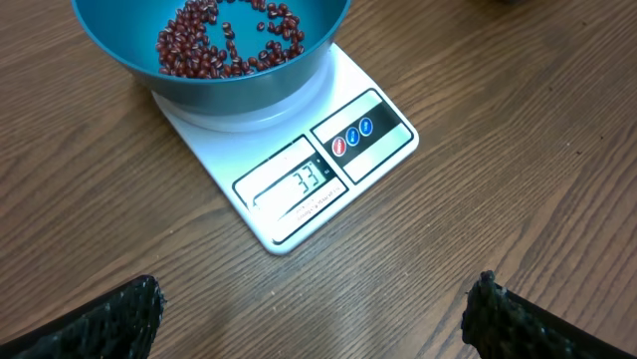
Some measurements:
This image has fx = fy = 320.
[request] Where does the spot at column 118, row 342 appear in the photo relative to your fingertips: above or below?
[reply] Below
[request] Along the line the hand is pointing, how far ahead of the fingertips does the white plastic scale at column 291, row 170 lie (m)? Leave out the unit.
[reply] 0.148
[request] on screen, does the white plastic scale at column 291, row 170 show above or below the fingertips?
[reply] Above
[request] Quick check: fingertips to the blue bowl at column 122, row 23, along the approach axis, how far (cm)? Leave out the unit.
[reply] 16.7
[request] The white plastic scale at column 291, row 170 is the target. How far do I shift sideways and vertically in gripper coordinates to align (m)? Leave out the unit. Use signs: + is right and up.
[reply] -0.021, -0.026
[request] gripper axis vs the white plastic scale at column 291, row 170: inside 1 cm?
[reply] No
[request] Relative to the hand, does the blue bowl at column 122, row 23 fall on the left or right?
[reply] left
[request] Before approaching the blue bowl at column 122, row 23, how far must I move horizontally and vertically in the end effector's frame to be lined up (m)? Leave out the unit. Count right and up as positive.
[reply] -0.131, 0.072
